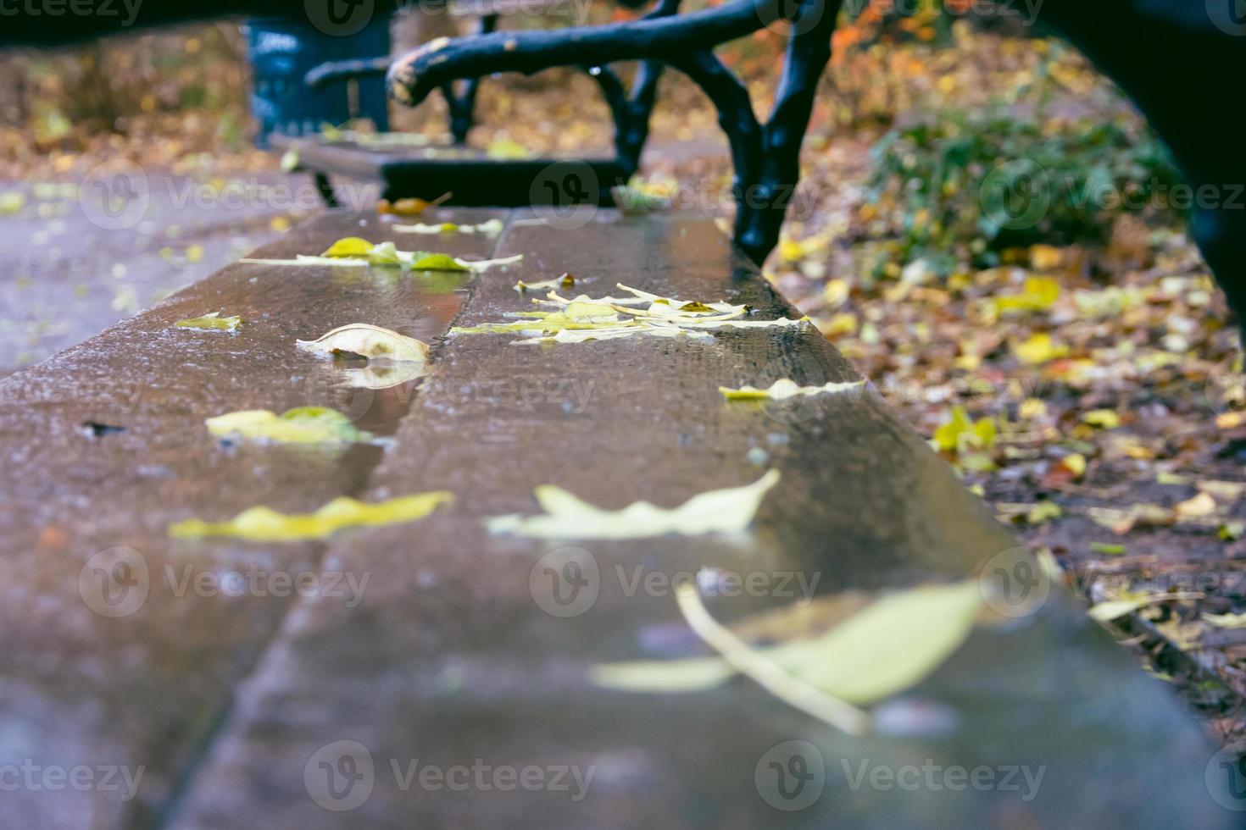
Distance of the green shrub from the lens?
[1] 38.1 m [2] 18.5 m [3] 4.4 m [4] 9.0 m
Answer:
3
